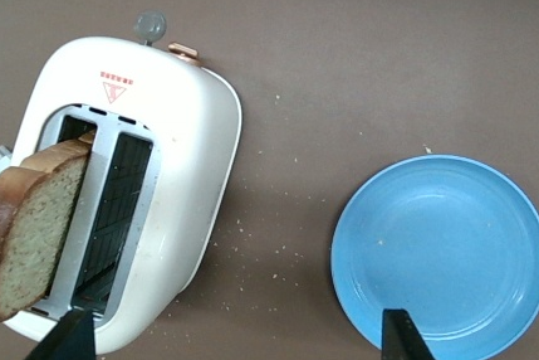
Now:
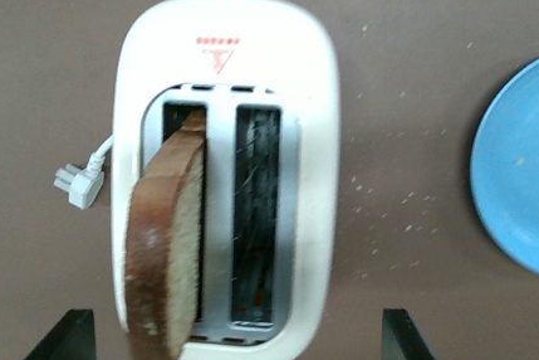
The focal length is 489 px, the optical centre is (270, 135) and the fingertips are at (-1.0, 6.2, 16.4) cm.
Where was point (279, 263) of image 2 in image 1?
[121, 265]
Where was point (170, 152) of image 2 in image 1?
[49, 153]
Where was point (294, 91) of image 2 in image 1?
[164, 132]
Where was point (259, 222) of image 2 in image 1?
[118, 230]
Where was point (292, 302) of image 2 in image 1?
[122, 299]
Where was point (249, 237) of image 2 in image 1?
[107, 240]
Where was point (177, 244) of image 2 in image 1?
[27, 224]
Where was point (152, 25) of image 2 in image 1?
[71, 53]
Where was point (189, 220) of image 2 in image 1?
[50, 210]
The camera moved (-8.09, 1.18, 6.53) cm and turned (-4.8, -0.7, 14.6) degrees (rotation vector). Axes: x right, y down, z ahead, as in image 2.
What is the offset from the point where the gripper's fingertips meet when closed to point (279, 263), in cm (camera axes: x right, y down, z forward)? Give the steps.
In image 1: (121, 265)
Lens distortion: small
Corrected for the turn = (121, 265) rotated by (4.8, 0.7, -14.6) degrees = (162, 254)
Disparity in x = 162 - 279 = -117 px
Pixels from centre = 162 - 270 = -108 px
Depth = (focal length * move right - pixels from centre * move ahead) / disparity = (489 * (-8.09) - (-108) * 6.53) / (-117) = (-3956.01 - (-705.24)) / (-117) = -3250.77 / (-117) = 27.8 cm
Right of the camera = (x - centre x) * depth / focal length = (279 - 270) * 27.8 / 489 = 0.5 cm
Down from the camera = (y - centre y) * depth / focal length = (263 - 135) * 27.8 / 489 = 7.3 cm
Offset = (right, down, depth) - fingertips = (0.5, 7.3, 27.8) - (-1.0, 6.2, 16.4) = (1.5, 1.1, 11.4) cm
Is that point where the fingertips would close? no
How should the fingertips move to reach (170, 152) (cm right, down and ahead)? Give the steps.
In image 1: (49, 153)
Lens distortion: small
Corrected for the turn = (49, 153) rotated by (4.8, 0.7, -14.6) degrees = (63, 166)
Disparity in x = 63 - 170 = -107 px
Pixels from centre = 63 - 270 = -207 px
Depth = (focal length * move right - pixels from centre * move ahead) / disparity = (489 * (-8.09) - (-207) * 6.53) / (-107) = (-3956.01 - (-1351.71)) / (-107) = -2604.3 / (-107) = 24.3 cm
Right of the camera = (x - centre x) * depth / focal length = (170 - 270) * 24.3 / 489 = -5.0 cm
Down from the camera = (y - centre y) * depth / focal length = (152 - 135) * 24.3 / 489 = 0.8 cm
Offset = (right, down, depth) - fingertips = (-5.0, 0.8, 24.3) - (-1.0, 6.2, 16.4) = (-4.0, -5.4, 7.9) cm
Is that point where the fingertips would close? no
